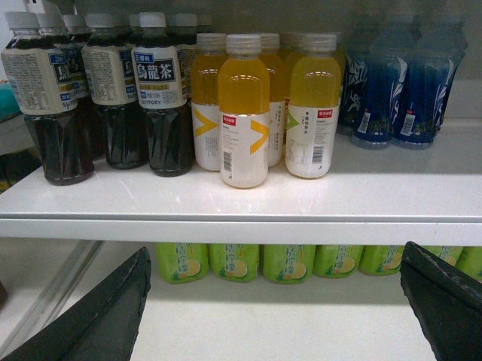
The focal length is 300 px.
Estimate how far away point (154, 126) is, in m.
0.40
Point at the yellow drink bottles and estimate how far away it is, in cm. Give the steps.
Position in the image: (242, 113)
Edges: (243, 34), (243, 188)
Size in the image = 188 - 34 = 154 px
True size ≈ 18.2 cm
Distance = focal length · true size / size in the image = 300 · 18.2 / 154 = 35.5 cm
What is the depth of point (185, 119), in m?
0.41
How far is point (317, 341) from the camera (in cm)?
49.2
